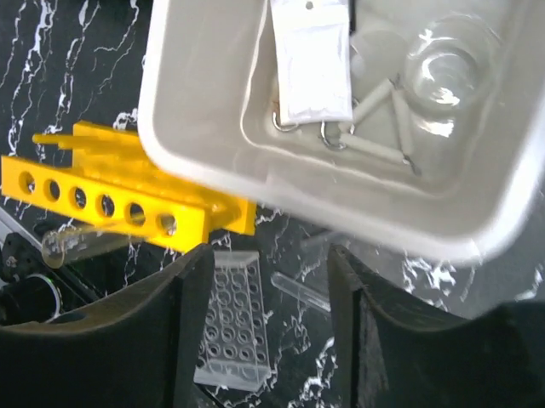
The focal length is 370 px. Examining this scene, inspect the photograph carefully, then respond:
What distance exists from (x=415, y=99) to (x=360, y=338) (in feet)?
0.839

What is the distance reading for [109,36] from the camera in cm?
40.4

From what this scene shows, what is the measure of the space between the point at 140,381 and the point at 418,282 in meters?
0.288

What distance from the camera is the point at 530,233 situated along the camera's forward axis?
0.916ft

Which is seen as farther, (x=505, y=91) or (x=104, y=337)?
(x=505, y=91)

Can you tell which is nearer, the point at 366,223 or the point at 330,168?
the point at 366,223

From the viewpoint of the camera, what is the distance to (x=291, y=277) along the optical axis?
1.196ft

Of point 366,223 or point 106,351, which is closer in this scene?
point 106,351

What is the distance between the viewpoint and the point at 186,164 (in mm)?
219

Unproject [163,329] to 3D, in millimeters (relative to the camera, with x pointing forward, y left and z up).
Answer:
(93, 27, -31)

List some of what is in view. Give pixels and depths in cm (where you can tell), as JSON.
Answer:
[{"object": "triangle", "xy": [377, 127], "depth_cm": 31.0}, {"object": "clear round dish", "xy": [450, 64]}]

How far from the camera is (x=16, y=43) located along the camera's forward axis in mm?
459

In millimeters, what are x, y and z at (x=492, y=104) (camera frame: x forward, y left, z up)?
(248, -152, 69)

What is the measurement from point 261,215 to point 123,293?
275 millimetres

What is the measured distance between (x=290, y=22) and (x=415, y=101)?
118mm

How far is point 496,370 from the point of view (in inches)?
1.49

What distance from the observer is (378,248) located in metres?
0.328

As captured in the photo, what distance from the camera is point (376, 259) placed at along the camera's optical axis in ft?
1.081
